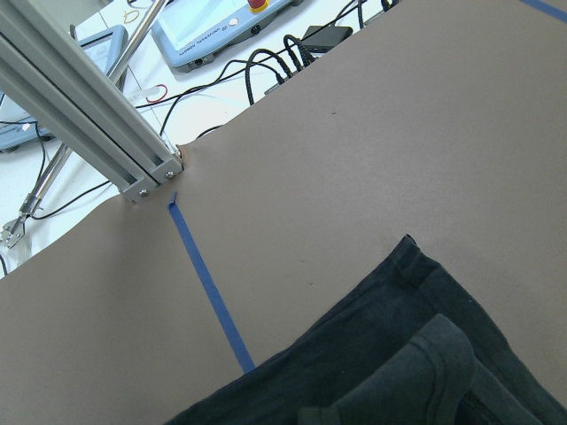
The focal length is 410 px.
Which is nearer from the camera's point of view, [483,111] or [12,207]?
[483,111]

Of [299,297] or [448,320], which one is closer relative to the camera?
[448,320]

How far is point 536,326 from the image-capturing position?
0.855 feet

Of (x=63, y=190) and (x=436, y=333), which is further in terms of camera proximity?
(x=63, y=190)

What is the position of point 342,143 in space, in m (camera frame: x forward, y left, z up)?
(0.383, -0.054, 0.063)

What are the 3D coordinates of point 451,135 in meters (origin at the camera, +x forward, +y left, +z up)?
(0.349, -0.142, 0.065)

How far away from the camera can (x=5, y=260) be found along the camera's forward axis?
0.611m

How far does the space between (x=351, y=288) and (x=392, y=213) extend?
2.76 inches

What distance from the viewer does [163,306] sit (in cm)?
35.8

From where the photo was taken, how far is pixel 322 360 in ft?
0.937

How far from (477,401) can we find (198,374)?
0.196 meters

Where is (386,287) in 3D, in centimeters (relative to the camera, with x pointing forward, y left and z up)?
(30.0, -7.5, -5.6)

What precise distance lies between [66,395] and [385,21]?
1.566 feet

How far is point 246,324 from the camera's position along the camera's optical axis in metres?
0.324

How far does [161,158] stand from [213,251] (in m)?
0.110

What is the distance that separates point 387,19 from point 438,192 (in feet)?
0.751

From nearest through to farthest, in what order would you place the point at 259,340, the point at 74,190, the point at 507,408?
the point at 507,408
the point at 259,340
the point at 74,190

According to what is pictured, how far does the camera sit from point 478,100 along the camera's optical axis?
357mm

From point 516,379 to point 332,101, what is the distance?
286 mm

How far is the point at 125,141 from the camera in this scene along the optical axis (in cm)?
37.2

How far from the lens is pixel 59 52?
0.301 m

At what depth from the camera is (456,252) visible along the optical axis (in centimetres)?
30.0

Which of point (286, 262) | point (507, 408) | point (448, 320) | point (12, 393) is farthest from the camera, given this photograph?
point (12, 393)
